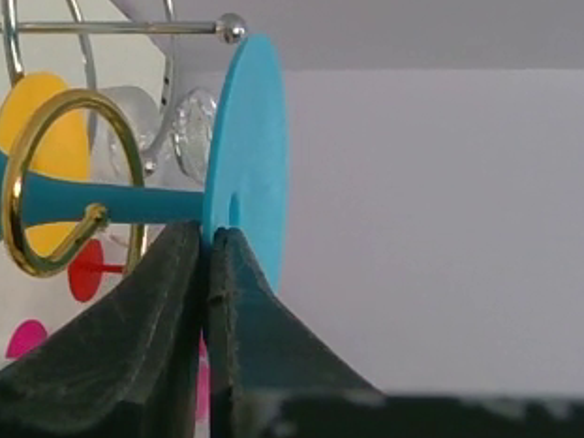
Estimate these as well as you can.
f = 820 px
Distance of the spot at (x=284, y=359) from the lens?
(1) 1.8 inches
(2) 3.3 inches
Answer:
(2) 3.3 inches
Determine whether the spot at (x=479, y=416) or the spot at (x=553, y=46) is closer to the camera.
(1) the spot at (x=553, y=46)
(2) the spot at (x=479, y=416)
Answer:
(2) the spot at (x=479, y=416)
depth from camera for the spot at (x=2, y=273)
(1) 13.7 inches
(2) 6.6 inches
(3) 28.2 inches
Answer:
(3) 28.2 inches
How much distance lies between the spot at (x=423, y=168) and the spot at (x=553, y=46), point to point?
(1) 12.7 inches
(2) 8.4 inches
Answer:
(2) 8.4 inches
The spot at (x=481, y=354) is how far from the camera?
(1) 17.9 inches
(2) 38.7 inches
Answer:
(2) 38.7 inches
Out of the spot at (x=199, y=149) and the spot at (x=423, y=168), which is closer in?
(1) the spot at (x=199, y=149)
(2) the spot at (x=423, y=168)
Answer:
(1) the spot at (x=199, y=149)
